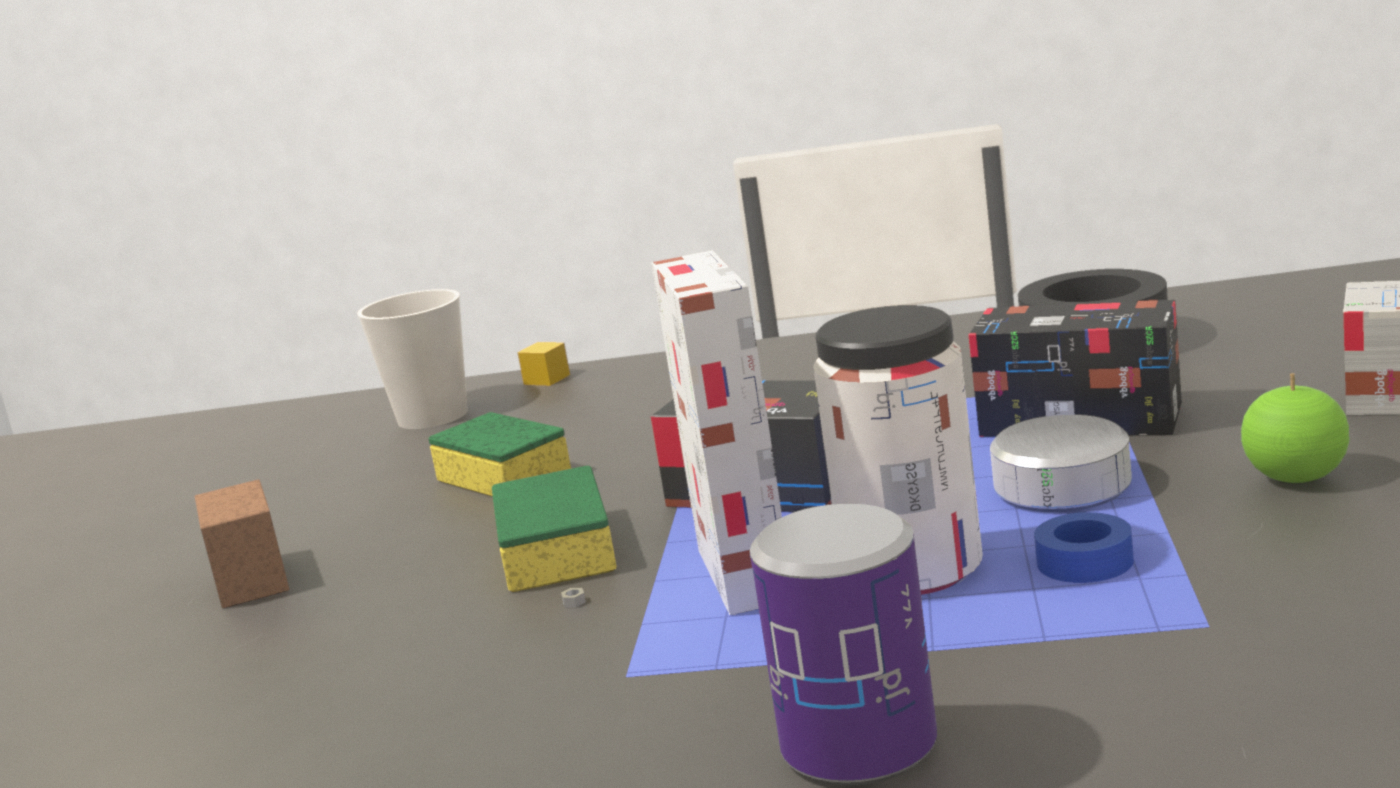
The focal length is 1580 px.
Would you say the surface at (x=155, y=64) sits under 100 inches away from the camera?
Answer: No
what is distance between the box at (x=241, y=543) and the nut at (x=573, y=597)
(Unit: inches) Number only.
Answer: 9.2
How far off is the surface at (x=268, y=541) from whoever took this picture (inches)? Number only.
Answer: 40.2
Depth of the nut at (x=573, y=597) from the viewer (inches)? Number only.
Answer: 37.0
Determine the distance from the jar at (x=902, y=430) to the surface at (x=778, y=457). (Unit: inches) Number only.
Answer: 7.1
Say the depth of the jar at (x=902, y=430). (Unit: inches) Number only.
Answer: 33.6
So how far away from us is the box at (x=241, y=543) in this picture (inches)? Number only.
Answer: 40.0
